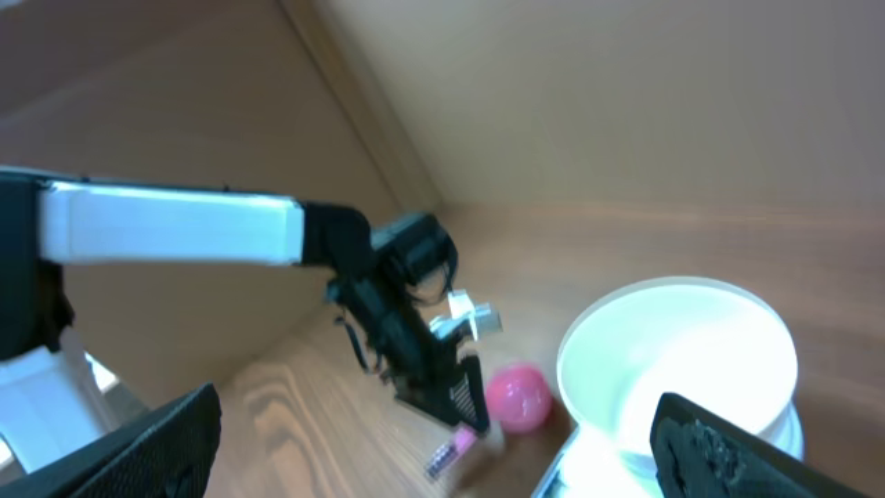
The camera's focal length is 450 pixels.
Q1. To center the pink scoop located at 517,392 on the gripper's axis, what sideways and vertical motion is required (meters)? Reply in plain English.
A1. Aligning the claw with the pink scoop located at 517,392 in the gripper's own frame takes 0.082 meters to the right and 0.260 meters down.

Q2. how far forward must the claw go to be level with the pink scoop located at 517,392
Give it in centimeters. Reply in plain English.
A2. Measured along the approach axis, the fingertips are short of the pink scoop located at 517,392 by 29.3 centimeters.

